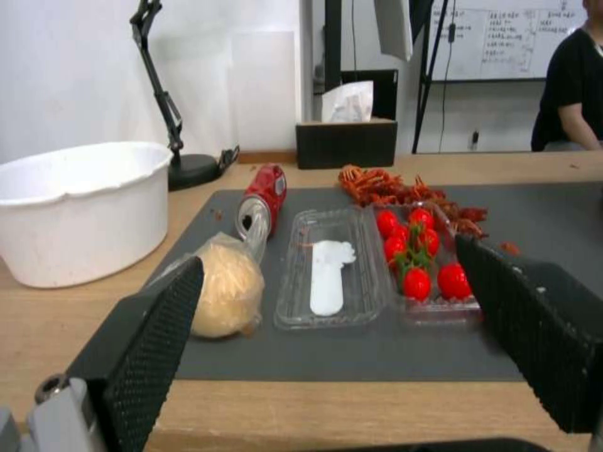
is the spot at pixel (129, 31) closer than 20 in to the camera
no

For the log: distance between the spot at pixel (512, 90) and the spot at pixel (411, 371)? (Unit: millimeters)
3262 mm

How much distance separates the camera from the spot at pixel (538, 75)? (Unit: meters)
2.566 m

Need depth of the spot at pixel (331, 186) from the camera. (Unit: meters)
0.616 m

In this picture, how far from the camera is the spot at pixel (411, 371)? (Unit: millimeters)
249 mm

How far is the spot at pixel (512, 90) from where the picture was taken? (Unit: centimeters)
276.1 cm

